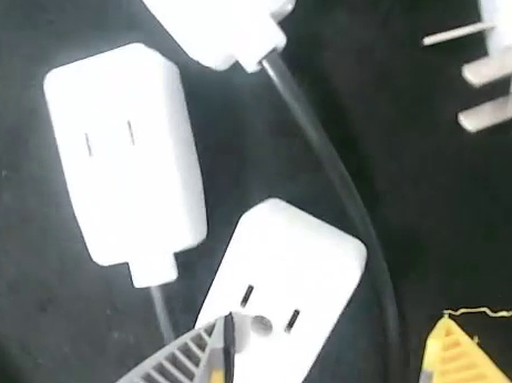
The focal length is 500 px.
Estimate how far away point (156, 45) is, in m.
0.155
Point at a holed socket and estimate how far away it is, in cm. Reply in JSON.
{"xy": [286, 296], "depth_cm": 12.8}
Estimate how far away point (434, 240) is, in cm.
14.0
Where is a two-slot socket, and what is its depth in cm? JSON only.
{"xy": [125, 149], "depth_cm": 13.1}
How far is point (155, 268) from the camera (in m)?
0.138
